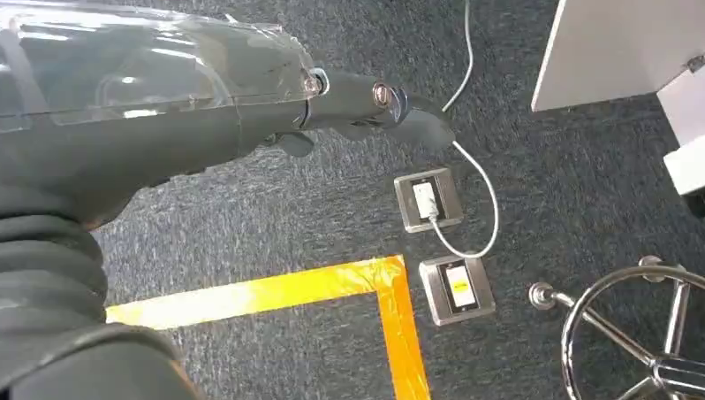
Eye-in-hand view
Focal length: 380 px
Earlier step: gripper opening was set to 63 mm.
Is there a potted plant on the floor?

No, there is no potted plant in view.

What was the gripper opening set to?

63 mm

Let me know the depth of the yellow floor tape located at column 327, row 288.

~70.8 centimetres

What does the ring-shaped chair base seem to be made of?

Shiny metal

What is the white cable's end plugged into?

A floor outlet

